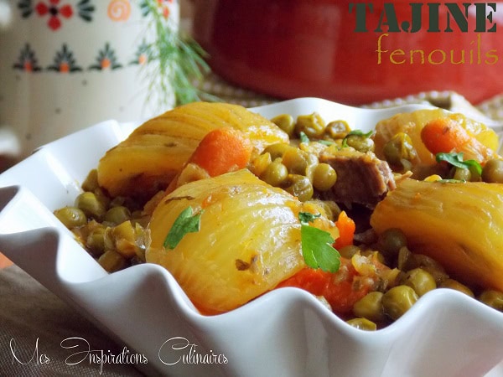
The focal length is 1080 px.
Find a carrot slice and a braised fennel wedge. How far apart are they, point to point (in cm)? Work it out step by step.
Carrot slice: at (333, 286), depth: about 31.7 cm
Braised fennel wedge: at (231, 240), depth: about 30.5 cm
Difference in the image plane: about 3.3 cm
Depth difference = 31.7 - 30.5 = 1.2 cm
Total distance = sqrt(difference in the image plane^2 + depth difference^2) = sqrt(3.3^2 + 1.2^2) = 3.5 cm
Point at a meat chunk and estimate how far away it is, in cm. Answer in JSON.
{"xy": [359, 178], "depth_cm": 35.4}
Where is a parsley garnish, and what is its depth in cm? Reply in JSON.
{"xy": [318, 245], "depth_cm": 30.6}
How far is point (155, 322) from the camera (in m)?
0.303
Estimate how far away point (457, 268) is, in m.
0.324
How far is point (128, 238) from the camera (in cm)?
34.2
